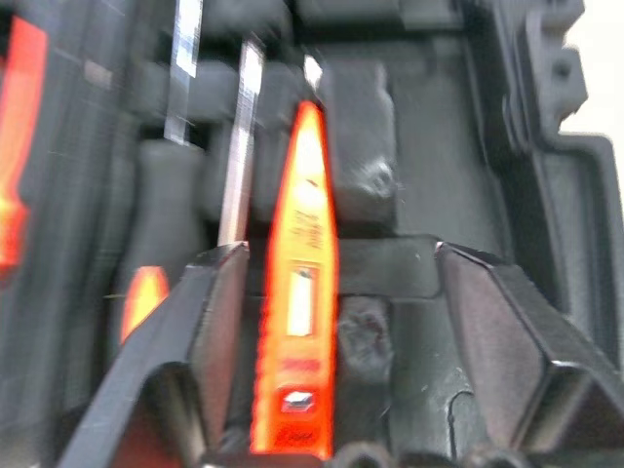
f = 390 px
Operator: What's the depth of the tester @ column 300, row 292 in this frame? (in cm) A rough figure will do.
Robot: 9 cm.
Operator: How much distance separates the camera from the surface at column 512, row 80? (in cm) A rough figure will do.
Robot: 11 cm.
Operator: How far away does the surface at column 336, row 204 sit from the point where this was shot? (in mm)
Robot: 109 mm.
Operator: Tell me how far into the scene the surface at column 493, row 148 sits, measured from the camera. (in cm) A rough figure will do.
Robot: 12 cm.
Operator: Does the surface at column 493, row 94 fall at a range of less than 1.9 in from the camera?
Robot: No.
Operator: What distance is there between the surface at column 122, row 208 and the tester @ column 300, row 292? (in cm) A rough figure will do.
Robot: 6 cm.
